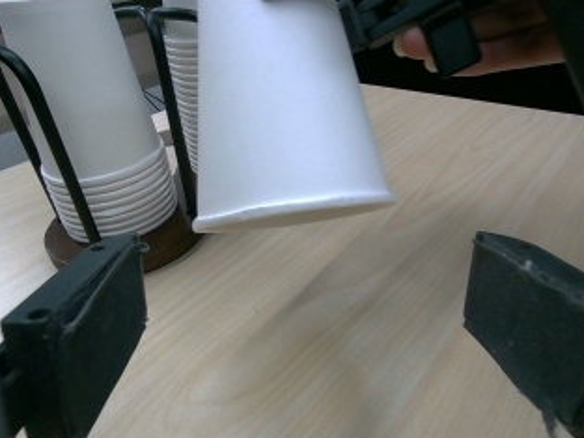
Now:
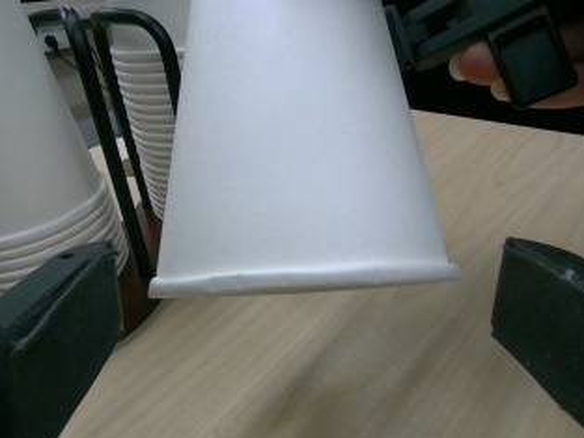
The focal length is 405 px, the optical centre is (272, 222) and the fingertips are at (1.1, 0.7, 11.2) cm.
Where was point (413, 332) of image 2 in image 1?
[396, 250]
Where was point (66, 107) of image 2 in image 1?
[136, 82]
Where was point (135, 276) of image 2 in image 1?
[184, 215]
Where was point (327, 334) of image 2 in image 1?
[332, 252]
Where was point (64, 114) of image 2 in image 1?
[135, 88]
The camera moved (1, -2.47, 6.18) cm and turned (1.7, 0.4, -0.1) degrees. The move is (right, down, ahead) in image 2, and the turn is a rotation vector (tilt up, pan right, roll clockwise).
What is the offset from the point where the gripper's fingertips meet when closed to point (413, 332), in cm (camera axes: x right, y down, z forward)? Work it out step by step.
Same point in image 1: (396, 250)
Lens distortion: small
Without the rotation = (396, 250) rotated by (-1.7, -0.4, 0.1) degrees = (393, 262)
Shift in y = 262 − 332 = -70 px
Pixels from centre = 262 − 222 = 40 px
Depth = (focal length × move down − pixels from centre × move ahead) / shift = (405 × (-2.47) − 40 × 6.18) / (-70) = (-1000.35 − 247.2) / (-70) = -1247.55 / (-70) = 17.8 cm
Right of the camera = (x − centre x) × depth / focal length = (413 − 272) × 17.8 / 405 = 6.2 cm
Down from the camera = (y − centre y) × depth / focal length = (332 − 222) × 17.8 / 405 = 4.8 cm
Offset = (right, down, depth) − fingertips = (6.2, 4.8, 17.8) − (1.1, 0.7, 11.2) = (5.1, 4.1, 6.6) cm
Would the fingertips close on that exact spot? no
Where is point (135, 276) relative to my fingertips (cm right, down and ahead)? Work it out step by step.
Same point in image 1: (184, 215)
Lens distortion: small
Without the rotation = (184, 215) rotated by (-1.7, -0.4, 0.1) degrees = (181, 227)
Shift in y = 227 − 276 = -49 px
Pixels from centre = 227 − 222 = 5 px
Depth = (focal length × move down − pixels from centre × move ahead) / shift = (405 × (-2.47) − 5 × 6.18) / (-49) = (-1000.35 − 30.9) / (-49) = -1031.25 / (-49) = 21.0 cm
Right of the camera = (x − centre x) × depth / focal length = (135 − 272) × 21.0 / 405 = -7.1 cm
Down from the camera = (y − centre y) × depth / focal length = (276 − 222) × 21.0 / 405 = 2.8 cm
Offset = (right, down, depth) − fingertips = (-7.1, 2.8, 21.0) − (1.1, 0.7, 11.2) = (-8.2, 2.1, 9.8) cm
Would the fingertips close on that exact spot? no
